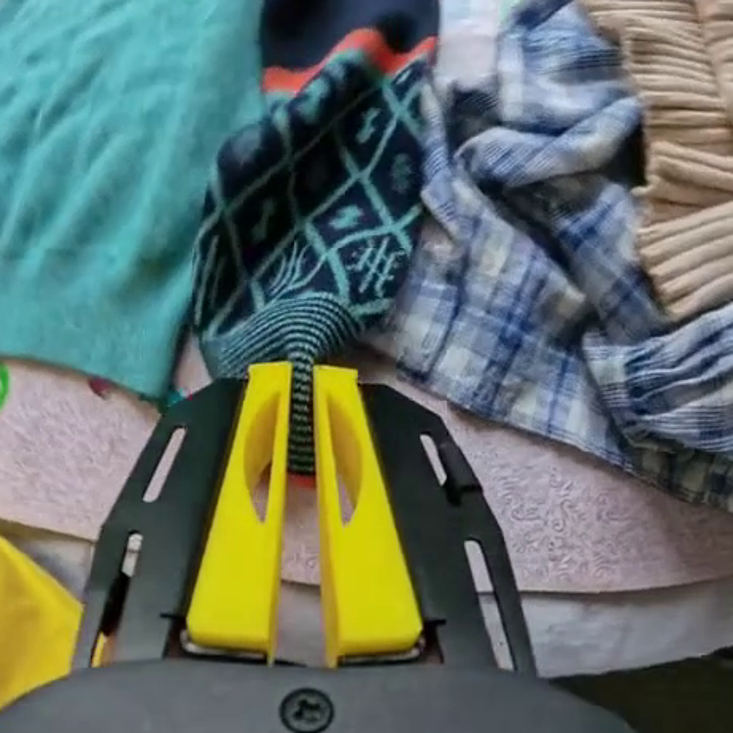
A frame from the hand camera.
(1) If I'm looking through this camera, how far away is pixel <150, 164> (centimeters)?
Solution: 22.7 centimeters.
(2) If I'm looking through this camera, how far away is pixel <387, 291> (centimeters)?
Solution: 19.0 centimeters.
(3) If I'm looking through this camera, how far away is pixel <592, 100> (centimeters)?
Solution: 17.6 centimeters.
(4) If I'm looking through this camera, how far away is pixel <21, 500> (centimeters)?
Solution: 21.3 centimeters.
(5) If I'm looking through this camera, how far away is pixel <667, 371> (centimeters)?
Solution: 15.4 centimeters.
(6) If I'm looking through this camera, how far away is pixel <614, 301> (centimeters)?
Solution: 16.8 centimeters.
